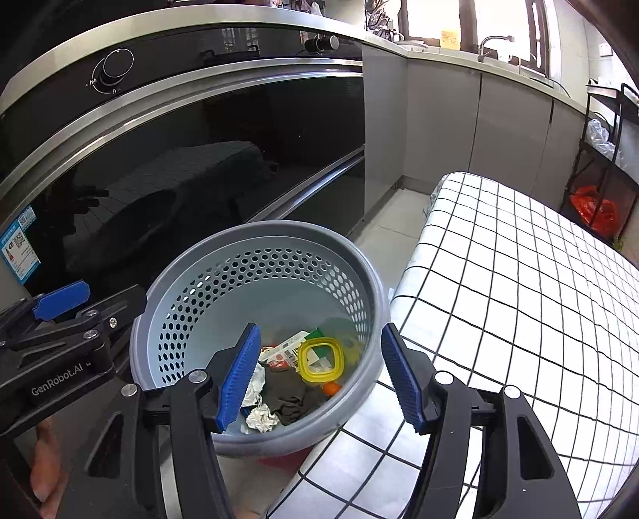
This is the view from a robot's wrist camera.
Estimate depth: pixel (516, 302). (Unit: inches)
8.4in
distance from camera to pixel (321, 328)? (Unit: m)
0.380m
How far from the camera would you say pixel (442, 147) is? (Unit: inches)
38.5in
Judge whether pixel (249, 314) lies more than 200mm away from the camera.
yep
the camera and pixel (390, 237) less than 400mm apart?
nope
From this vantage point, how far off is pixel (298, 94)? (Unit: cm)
40.7cm
